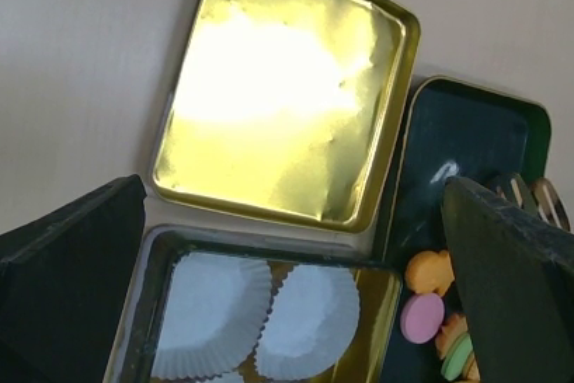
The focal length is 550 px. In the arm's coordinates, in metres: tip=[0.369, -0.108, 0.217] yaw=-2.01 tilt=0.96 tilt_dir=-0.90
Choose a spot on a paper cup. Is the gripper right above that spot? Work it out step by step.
Paper cup: pixel (312, 326)
Going straight down, the gripper lands at: (117, 138)
Offset right in the picture ~ 0.130 m
Offset up in the picture ~ -0.141 m
Picture right, in the arm's axes = (cos(yaw), sin(yaw)) = (cos(-2.01), sin(-2.01)) = (-0.425, -0.905)
Picture up, in the arm's axes = (-sin(yaw), cos(yaw)) = (0.905, -0.425)
Move = offset right * picture right + offset up * picture up = 0.130 * (-0.425, -0.905) + (-0.141) * (0.905, -0.425) = (-0.183, -0.058) m
Target = tip + move = (0.369, -0.108) + (-0.183, -0.058) = (0.186, -0.166) m
Distance to move = sqrt((-0.183)**2 + (-0.058)**2) = 0.192 m
Lined up (within 0.02 m)? 0.192 >= 0.02, so no
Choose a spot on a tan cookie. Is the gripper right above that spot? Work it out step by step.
Tan cookie: pixel (430, 272)
Going straight down, the gripper lands at: (117, 138)
Offset right in the picture ~ 0.239 m
Offset up in the picture ~ -0.120 m
Picture right, in the arm's axes = (cos(yaw), sin(yaw)) = (cos(-2.01), sin(-2.01)) = (-0.425, -0.905)
Picture up, in the arm's axes = (-sin(yaw), cos(yaw)) = (0.905, -0.425)
Move = offset right * picture right + offset up * picture up = 0.239 * (-0.425, -0.905) + (-0.120) * (0.905, -0.425) = (-0.210, -0.165) m
Target = tip + move = (0.369, -0.108) + (-0.210, -0.165) = (0.159, -0.273) m
Distance to move = sqrt((-0.210)**2 + (-0.165)**2) = 0.267 m
Lined up (within 0.02 m)? 0.267 >= 0.02, so no
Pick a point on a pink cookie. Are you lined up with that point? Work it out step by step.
Pink cookie: pixel (424, 312)
Going straight down, the gripper lands at: (117, 138)
Offset right in the picture ~ 0.242 m
Offset up in the picture ~ -0.157 m
Picture right, in the arm's axes = (cos(yaw), sin(yaw)) = (cos(-2.01), sin(-2.01)) = (-0.425, -0.905)
Picture up, in the arm's axes = (-sin(yaw), cos(yaw)) = (0.905, -0.425)
Move = offset right * picture right + offset up * picture up = 0.242 * (-0.425, -0.905) + (-0.157) * (0.905, -0.425) = (-0.245, -0.152) m
Target = tip + move = (0.369, -0.108) + (-0.245, -0.152) = (0.124, -0.260) m
Distance to move = sqrt((-0.245)**2 + (-0.152)**2) = 0.288 m
Lined up (within 0.02 m)? 0.288 >= 0.02, so no
